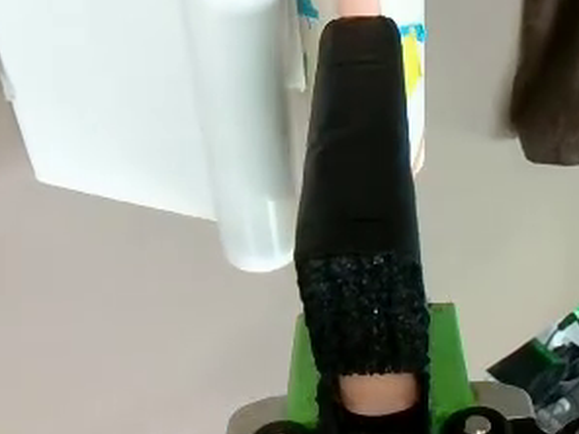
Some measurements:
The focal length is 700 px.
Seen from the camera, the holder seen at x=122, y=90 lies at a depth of 0.216 metres.
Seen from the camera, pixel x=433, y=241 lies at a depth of 0.443 metres.
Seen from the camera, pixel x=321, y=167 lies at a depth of 0.130 metres.
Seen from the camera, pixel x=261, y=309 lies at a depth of 0.387 metres.
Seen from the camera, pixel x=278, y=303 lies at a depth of 0.392 metres.
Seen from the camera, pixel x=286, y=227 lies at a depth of 0.217 metres.
